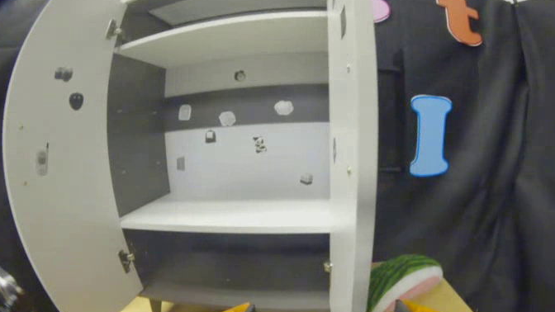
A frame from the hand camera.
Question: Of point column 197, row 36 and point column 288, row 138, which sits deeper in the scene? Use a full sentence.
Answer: Looking at point column 197, row 36 and point column 288, row 138, the one further back is point column 288, row 138.

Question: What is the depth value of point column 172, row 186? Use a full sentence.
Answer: The estimated depth of point column 172, row 186 from the camera is 0.788 m.

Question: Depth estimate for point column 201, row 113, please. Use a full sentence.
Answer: The z-distance from the camera to point column 201, row 113 is 0.752 m.

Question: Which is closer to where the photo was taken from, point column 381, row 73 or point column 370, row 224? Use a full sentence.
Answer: The nearer to the camera, of point column 381, row 73 and point column 370, row 224, is point column 370, row 224.

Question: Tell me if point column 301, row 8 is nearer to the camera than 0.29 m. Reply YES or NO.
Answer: NO

